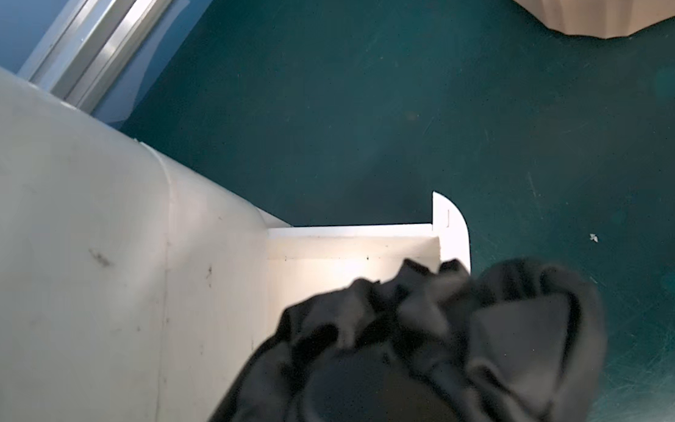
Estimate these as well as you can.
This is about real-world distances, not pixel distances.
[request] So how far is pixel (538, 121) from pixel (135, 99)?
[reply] ~12.2 inches
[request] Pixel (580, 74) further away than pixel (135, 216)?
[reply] Yep
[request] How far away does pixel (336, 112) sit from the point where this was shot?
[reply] ~11.8 inches
